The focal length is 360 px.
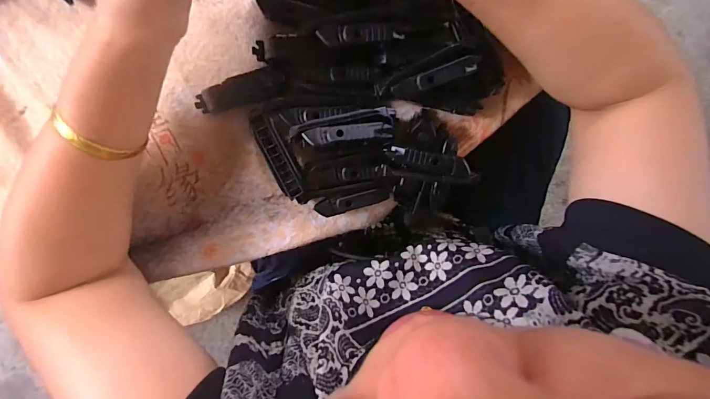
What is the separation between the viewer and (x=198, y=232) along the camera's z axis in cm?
31.7

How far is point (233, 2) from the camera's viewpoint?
0.282m

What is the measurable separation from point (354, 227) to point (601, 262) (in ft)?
0.620

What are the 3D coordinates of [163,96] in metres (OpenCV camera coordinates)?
(-0.156, -0.084, 0.291)

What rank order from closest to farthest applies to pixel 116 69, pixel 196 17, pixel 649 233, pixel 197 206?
1. pixel 116 69
2. pixel 649 233
3. pixel 196 17
4. pixel 197 206

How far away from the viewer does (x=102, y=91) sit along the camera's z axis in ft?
0.692

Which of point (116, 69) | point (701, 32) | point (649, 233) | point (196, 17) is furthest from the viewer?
point (701, 32)

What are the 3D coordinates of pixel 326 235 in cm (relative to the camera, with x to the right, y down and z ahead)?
(-2.6, 3.3, 32.7)

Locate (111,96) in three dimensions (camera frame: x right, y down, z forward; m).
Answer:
(-0.147, -0.062, 0.216)

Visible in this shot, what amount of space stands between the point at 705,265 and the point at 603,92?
0.133 m

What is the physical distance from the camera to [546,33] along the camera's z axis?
10.62 inches

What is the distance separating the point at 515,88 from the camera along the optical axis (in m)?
0.307

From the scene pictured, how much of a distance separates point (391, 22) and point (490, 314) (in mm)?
225

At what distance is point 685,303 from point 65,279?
393 millimetres

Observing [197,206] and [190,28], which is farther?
[197,206]

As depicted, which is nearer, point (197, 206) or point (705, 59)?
point (197, 206)

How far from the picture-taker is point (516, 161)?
41.6 centimetres

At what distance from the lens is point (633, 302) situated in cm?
21.7

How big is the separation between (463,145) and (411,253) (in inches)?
4.18

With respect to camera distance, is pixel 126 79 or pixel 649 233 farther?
pixel 649 233

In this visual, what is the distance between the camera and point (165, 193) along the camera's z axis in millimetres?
309

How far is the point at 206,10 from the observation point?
28.1 cm

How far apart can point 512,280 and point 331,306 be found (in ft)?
0.461
